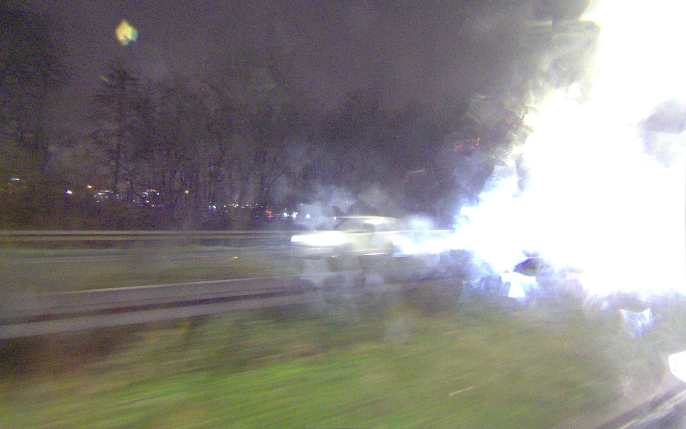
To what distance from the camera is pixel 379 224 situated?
1195 cm

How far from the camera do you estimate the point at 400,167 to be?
113 ft

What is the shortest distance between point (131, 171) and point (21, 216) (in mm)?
20902

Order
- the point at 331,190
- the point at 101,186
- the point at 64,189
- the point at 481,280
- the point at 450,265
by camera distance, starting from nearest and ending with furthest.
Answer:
1. the point at 450,265
2. the point at 481,280
3. the point at 101,186
4. the point at 64,189
5. the point at 331,190

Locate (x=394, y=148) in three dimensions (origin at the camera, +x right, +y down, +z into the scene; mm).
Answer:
(3935, -5304, 28444)

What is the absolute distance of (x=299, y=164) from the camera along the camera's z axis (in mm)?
17970

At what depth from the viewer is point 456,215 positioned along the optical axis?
78.8ft

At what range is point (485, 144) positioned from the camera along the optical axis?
30338 millimetres

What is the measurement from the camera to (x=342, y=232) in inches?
435

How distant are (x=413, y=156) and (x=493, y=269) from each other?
22286 millimetres

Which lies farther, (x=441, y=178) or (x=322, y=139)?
(x=441, y=178)

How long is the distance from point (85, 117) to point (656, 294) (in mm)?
39168

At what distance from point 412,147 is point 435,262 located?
21.6 m

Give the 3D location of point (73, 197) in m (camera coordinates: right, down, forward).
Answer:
(-11.36, -0.79, 14.71)

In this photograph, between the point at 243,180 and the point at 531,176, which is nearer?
the point at 243,180

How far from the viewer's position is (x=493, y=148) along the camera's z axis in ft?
84.8

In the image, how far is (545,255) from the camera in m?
6.03

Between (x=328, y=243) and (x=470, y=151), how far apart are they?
2151cm

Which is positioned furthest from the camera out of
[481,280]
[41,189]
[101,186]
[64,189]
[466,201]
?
[466,201]

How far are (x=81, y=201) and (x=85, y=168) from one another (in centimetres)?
231

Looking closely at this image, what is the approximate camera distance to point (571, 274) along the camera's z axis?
6560mm

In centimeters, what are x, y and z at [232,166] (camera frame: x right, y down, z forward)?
(-602, -257, 1867)

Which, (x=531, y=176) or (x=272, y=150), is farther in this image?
(x=531, y=176)
